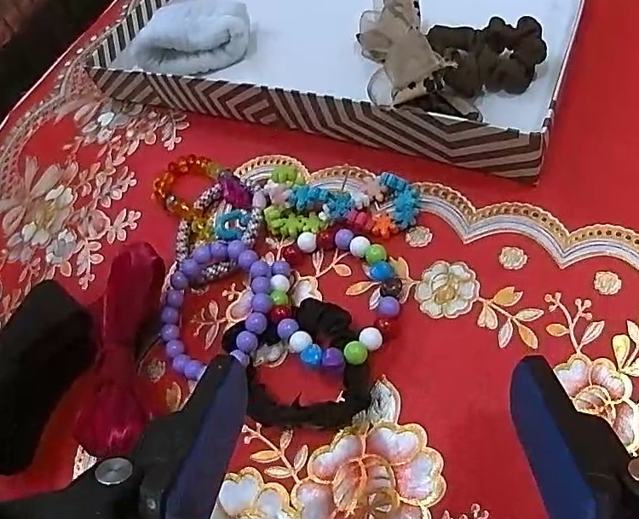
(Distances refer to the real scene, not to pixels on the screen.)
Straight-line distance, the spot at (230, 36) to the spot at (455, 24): 6.0 inches.
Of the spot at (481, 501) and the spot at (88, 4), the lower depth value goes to the spot at (481, 501).
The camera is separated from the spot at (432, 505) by 7.2 inches.
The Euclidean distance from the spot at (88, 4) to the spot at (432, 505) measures 26.7 inches.
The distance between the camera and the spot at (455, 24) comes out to 12.2 inches.
